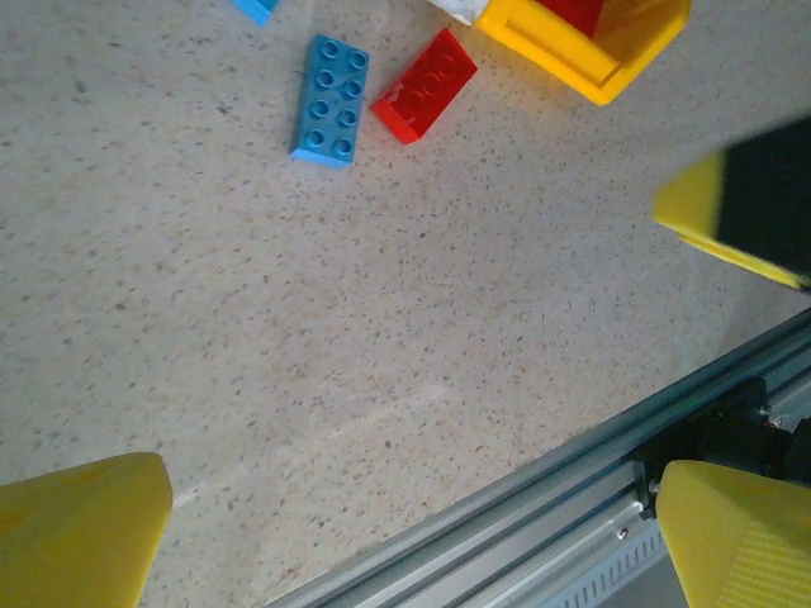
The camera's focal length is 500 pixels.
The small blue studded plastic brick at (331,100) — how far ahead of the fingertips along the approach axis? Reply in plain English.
0.219 m more.
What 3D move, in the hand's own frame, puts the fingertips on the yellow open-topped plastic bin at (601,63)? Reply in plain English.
The TCP reaches the yellow open-topped plastic bin at (601,63) after a tool-frame translation of 0.124 m to the right, 0.067 m up and 0.300 m forward.
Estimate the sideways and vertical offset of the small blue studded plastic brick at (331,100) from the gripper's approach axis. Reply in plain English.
Move 0.045 m to the left and 0.050 m up.
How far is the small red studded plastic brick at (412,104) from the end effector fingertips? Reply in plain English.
My estimate: 0.244 m.
